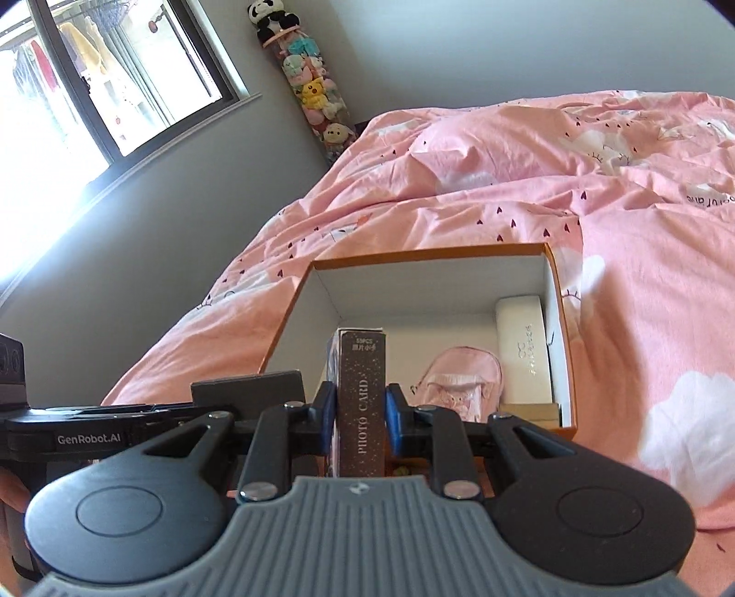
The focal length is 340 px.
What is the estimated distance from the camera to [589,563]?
0.033m

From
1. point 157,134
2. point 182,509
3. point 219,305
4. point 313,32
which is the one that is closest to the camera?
point 182,509

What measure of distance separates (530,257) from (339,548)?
1.237 feet

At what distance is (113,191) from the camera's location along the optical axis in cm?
108.6

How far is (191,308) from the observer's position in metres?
1.463

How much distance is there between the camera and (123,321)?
118.0 centimetres

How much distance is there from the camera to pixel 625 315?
10.45 inches

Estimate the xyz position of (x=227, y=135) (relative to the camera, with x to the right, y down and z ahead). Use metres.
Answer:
(-0.705, -0.913, 1.529)

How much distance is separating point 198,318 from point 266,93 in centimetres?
180.9

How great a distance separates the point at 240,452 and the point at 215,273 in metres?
1.645

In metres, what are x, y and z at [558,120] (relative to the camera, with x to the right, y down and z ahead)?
(0.442, -0.430, 0.600)

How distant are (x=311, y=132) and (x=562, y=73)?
62.82 inches

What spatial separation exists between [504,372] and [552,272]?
12.0 cm

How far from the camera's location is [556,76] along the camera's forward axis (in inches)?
51.63

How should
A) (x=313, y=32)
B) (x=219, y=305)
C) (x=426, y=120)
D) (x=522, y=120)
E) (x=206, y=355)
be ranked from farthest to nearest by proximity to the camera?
(x=313, y=32)
(x=426, y=120)
(x=522, y=120)
(x=219, y=305)
(x=206, y=355)

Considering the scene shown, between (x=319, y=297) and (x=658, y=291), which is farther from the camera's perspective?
(x=319, y=297)

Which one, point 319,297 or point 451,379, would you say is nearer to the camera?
point 451,379

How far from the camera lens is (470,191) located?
0.626m

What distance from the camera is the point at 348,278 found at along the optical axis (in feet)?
1.465

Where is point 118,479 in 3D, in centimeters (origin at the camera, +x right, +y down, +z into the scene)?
(-4.7, 3.3, 4.8)

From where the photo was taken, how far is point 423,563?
0.038m

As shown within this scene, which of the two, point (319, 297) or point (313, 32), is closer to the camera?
point (319, 297)

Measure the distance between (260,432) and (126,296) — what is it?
1.469 meters
